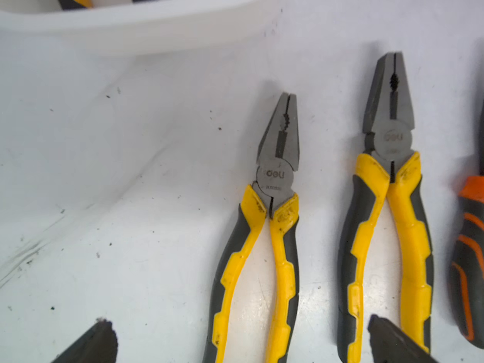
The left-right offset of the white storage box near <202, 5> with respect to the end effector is 0.5 inches to the left.
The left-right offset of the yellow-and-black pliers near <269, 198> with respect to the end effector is 0.8 inches to the right.
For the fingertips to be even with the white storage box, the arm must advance 1.9 inches.
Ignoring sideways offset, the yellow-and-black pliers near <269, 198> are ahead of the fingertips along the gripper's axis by 2.7 inches.
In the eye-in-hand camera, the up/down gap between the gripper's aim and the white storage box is 3.9 inches up.
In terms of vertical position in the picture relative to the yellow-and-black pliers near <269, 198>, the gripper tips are further down.
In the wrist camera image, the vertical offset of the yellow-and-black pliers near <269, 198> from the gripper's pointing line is 0.5 inches up.
